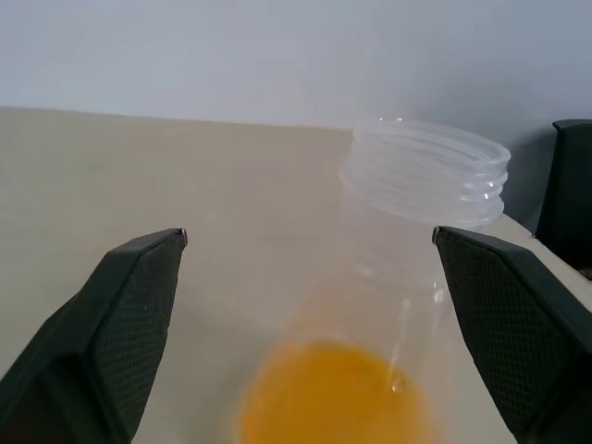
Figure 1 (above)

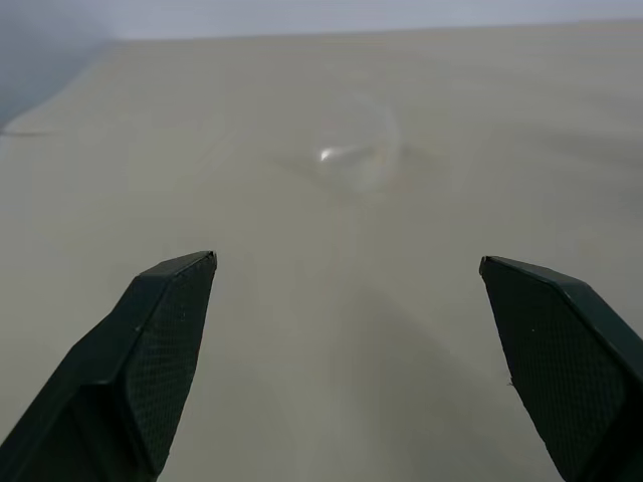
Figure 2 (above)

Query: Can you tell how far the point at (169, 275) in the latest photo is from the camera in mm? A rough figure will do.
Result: 74
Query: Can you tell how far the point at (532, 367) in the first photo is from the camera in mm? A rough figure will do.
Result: 63
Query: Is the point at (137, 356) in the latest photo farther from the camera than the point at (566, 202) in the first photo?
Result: No
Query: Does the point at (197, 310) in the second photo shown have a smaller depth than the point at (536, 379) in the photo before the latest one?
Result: No
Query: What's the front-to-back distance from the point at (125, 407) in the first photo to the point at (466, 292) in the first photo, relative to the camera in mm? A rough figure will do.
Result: 20
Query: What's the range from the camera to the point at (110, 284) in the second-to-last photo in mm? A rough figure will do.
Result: 64
